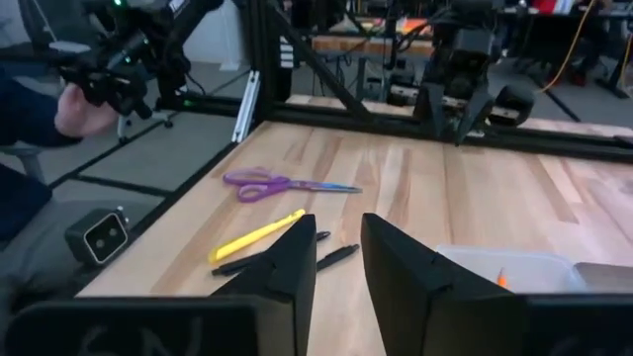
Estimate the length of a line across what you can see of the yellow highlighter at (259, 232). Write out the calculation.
Actual span ~ 13.8 cm
Opposite edges: (208, 259), (305, 210)
Span in pixels = sqrt((305 - 208)**2 + (259 - 210)**2) = 109 px
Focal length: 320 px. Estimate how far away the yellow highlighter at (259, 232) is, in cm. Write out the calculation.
Distance from the camera = focal length * actual span / span in pixels = 320 * 13.8 / 109 = 40.5 cm
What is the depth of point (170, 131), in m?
2.653
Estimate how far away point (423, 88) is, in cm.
45.6
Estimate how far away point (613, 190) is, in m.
0.484
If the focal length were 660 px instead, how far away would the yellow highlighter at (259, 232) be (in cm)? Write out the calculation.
Distance from the camera = focal length * actual span / span in pixels = 660 * 13.8 / 109 = 83.6 cm
